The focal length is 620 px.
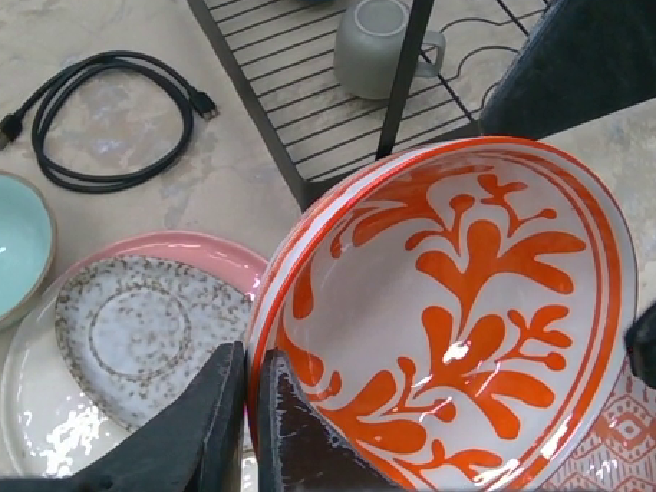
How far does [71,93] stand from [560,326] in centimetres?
46.0

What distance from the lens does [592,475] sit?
0.36m

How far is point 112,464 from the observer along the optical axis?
0.08 metres

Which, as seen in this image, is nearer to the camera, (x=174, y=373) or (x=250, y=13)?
(x=174, y=373)

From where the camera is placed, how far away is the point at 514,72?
17.2cm

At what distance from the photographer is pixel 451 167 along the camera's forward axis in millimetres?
163

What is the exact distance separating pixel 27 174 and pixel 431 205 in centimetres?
40.6

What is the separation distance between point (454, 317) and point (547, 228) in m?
0.04

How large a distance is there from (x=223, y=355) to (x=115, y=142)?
406 millimetres

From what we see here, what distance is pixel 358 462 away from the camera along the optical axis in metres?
0.08

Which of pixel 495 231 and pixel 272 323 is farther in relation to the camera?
pixel 495 231

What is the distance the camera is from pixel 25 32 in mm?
543

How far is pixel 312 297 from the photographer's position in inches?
6.52

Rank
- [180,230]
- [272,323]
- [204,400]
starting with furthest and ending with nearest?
[180,230], [272,323], [204,400]

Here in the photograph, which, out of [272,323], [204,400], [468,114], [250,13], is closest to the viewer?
[204,400]

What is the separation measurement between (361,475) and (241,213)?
403mm

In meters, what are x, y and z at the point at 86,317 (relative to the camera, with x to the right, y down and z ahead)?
(-0.164, 0.049, 0.408)

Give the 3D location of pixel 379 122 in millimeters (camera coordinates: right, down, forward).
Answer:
(40, -98, 498)

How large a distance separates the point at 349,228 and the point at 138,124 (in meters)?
0.39

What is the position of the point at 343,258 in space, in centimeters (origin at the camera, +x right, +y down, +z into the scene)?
(0.4, 0.4, 16.9)

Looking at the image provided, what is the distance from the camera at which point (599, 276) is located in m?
0.18

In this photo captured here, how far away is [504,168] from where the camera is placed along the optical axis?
167 mm

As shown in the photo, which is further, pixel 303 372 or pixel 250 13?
pixel 250 13
